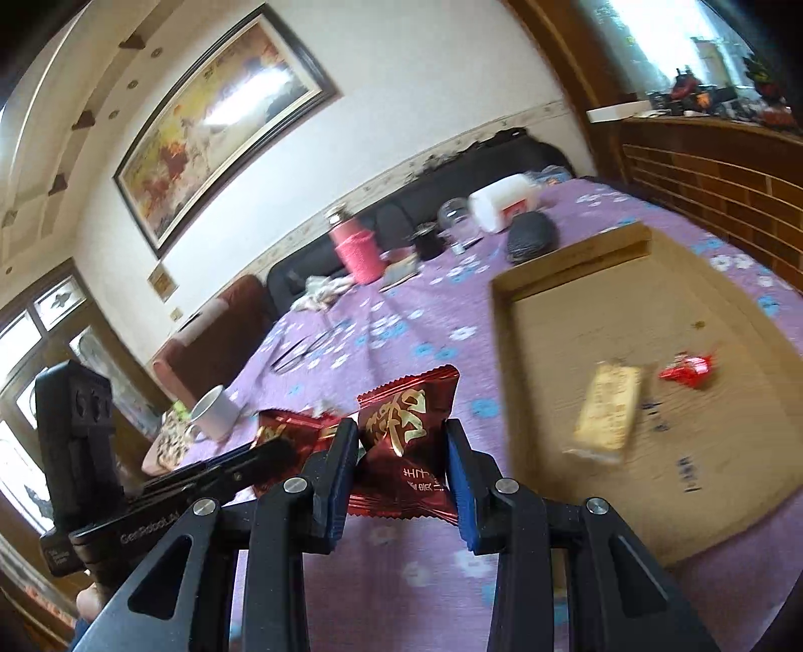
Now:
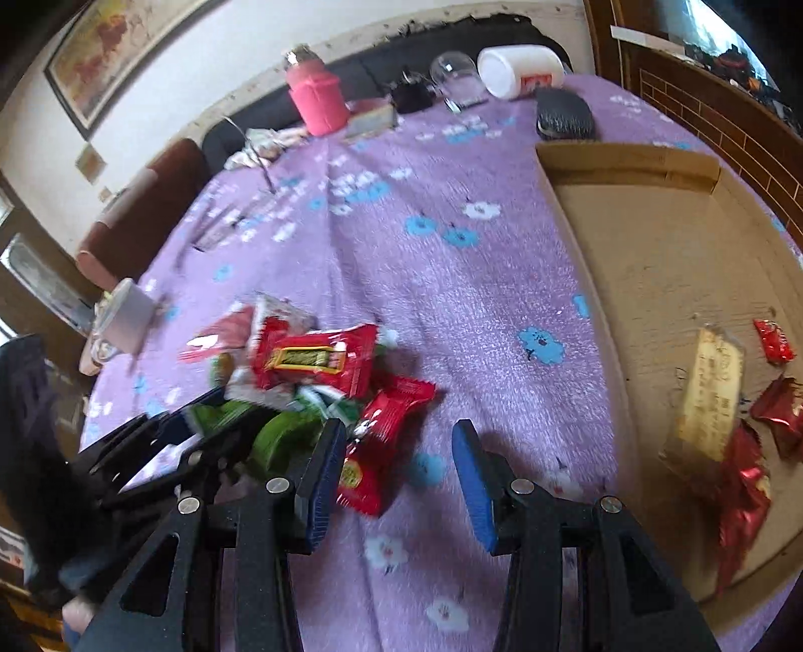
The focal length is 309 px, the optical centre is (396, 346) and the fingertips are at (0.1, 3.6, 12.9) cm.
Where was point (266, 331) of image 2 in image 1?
[321, 420]
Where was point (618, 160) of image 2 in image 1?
[557, 265]
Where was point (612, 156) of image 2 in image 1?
[550, 264]
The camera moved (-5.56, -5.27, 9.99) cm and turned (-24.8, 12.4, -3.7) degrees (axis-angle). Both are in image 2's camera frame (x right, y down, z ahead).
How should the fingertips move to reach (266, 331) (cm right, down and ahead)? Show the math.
Same point in image 1: (321, 420)
Lens distortion: too large to triangulate
Estimated depth ~ 16.9 cm
Right of the camera ~ -7.6 cm
Down from the camera ~ -0.8 cm
From the fingertips = (right, down, depth) - fingertips = (-7.6, -0.8, 16.9) - (0.1, 3.6, 12.9) = (-7.7, -4.4, 4.0) cm
Between the fingers? no
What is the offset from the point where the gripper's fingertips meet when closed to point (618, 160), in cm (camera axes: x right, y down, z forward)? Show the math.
Same point in image 1: (557, 265)
Lens distortion: too large to triangulate
Estimated depth ~ 16.3 cm
Right of the camera ~ 17.5 cm
Down from the camera ~ -14.7 cm
From the fingertips = (right, down, depth) - fingertips = (17.5, -14.7, 16.3) - (0.1, 3.6, 12.9) = (17.4, -18.3, 3.4) cm
Between the fingers? no
